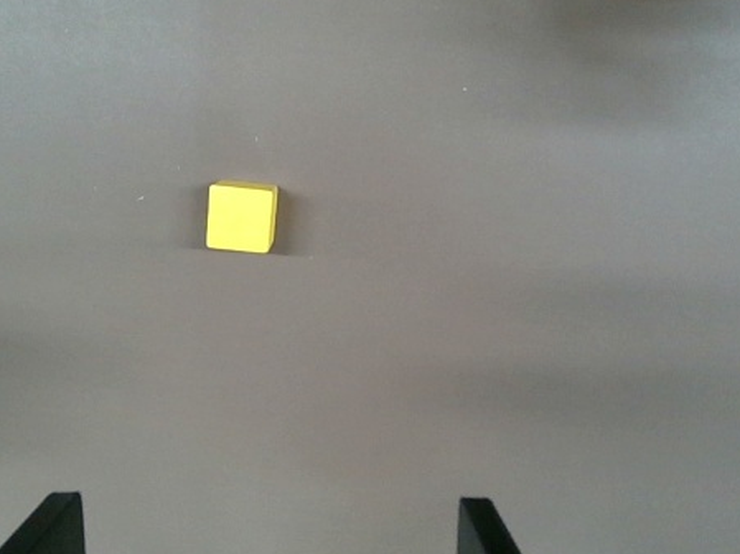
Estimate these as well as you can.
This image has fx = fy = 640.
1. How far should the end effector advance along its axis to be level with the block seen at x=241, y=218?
13.5 in or so.
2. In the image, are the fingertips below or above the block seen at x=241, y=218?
The fingertips appear below the block seen at x=241, y=218 in the image.
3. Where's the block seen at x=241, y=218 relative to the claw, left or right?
For the block seen at x=241, y=218, it's left.
